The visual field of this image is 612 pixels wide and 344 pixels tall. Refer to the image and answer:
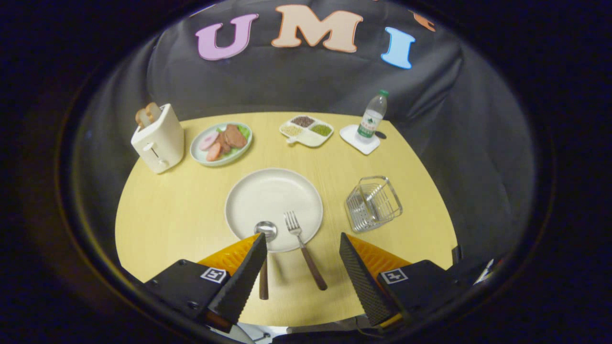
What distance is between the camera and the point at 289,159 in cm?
43.6

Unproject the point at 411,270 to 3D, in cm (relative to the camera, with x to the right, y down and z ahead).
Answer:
(6.0, 6.2, 6.1)

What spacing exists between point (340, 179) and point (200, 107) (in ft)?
2.360

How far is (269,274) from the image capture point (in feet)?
0.771

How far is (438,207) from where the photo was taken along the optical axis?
375 mm

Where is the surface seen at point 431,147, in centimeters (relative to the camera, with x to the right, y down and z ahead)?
(71.2, -20.7, 68.9)

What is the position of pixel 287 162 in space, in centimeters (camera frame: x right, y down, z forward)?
(-6.0, -5.1, 42.8)

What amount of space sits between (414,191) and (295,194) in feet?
1.199

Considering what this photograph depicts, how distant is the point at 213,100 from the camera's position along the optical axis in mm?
523

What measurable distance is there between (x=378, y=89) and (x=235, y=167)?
0.706m

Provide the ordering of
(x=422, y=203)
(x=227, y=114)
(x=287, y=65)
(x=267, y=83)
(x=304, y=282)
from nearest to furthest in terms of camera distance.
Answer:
(x=304, y=282) → (x=422, y=203) → (x=287, y=65) → (x=267, y=83) → (x=227, y=114)

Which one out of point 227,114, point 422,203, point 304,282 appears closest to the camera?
point 304,282

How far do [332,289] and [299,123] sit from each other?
1.863 ft

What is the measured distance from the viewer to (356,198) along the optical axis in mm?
330

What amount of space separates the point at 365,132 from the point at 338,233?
15.05 inches

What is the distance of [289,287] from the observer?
0.725ft

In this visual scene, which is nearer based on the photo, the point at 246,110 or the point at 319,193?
the point at 319,193

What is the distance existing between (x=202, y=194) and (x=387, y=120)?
0.910 meters

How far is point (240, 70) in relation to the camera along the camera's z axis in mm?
433

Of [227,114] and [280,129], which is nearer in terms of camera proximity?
[280,129]

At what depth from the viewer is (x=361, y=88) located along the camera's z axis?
56.9cm

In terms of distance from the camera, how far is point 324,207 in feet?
1.142

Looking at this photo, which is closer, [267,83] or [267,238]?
[267,238]
